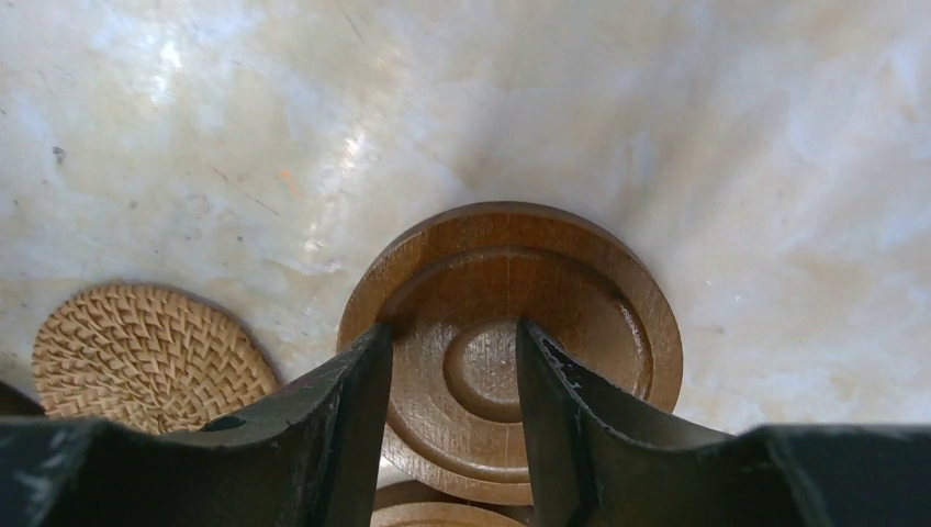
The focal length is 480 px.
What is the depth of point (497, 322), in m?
0.148
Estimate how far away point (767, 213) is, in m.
0.135
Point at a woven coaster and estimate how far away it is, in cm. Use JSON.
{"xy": [146, 361], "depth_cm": 16.9}
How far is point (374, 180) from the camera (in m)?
0.141
